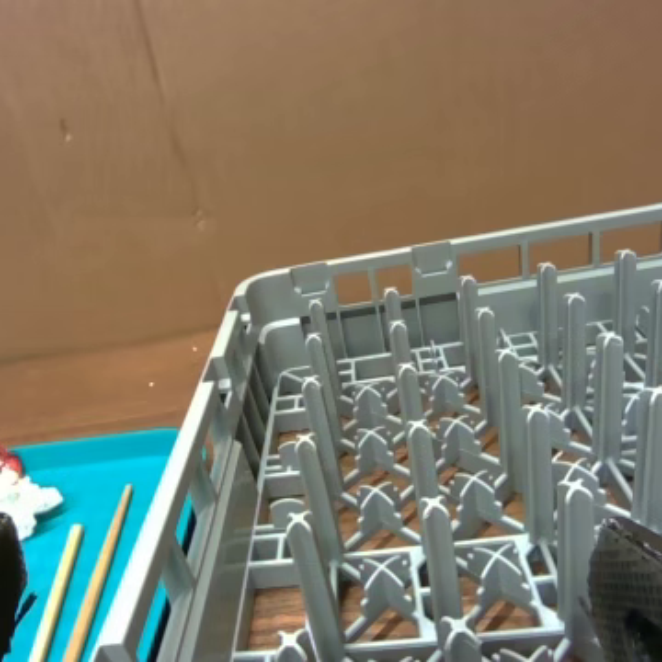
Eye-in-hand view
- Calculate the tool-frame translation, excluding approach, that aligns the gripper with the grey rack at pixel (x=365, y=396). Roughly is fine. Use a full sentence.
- To line the gripper up with the grey rack at pixel (x=365, y=396) in its own frame, it should move 2 in to the right and 6 in down.
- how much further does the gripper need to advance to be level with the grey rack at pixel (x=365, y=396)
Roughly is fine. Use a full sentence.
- Moving straight along its axis, the tool tip reaches the level of the grey rack after 11 in.
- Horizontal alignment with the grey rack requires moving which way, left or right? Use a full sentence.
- Measured against the claw, the grey rack lies right.
